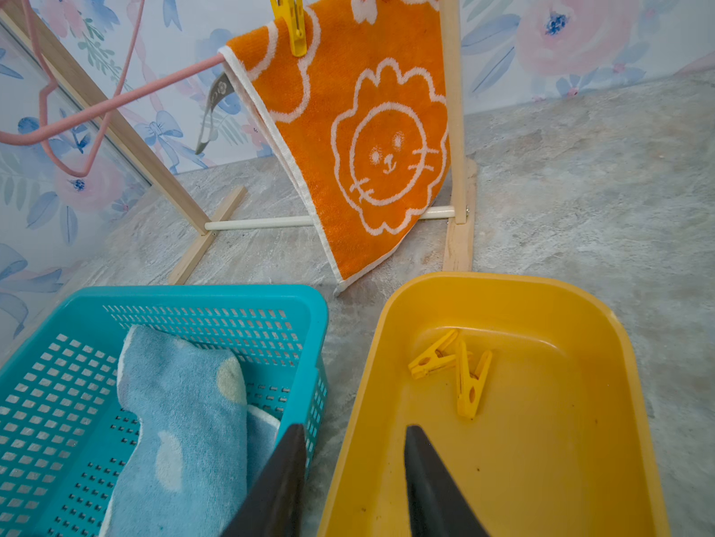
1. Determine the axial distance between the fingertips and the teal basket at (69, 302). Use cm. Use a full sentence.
Projected onto the approach axis, the distance from the fingertips to the teal basket at (69, 302) comes to 23.0 centimeters.
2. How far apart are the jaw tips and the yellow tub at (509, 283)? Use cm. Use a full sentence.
The gap from the gripper tips to the yellow tub at (509, 283) is around 18.9 centimeters.
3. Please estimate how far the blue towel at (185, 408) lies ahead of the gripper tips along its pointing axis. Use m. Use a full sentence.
Along the tool axis, the blue towel at (185, 408) sits beyond the tool tip by 0.118 meters.
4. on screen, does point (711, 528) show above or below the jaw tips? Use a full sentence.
Point (711, 528) appears below the jaw tips in the picture.
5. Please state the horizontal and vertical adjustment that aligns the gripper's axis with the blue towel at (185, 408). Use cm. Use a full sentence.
The alignment correction needed for the blue towel at (185, 408) in the gripper frame is 15.4 centimeters left and 12.9 centimeters down.
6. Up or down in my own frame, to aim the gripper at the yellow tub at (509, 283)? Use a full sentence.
For pointing at the yellow tub at (509, 283), the required vertical shift in gripper coordinates is down.
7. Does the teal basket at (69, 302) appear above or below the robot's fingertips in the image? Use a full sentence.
The teal basket at (69, 302) appears above the robot's fingertips in the image.
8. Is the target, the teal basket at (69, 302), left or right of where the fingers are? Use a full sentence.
To grasp the teal basket at (69, 302), the jaws have to slide left.
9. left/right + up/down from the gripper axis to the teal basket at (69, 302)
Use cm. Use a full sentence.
In the end effector's frame, pointing the fingers straight at the teal basket at (69, 302) calls for a shift of 34.3 centimeters left and 10.1 centimeters down.
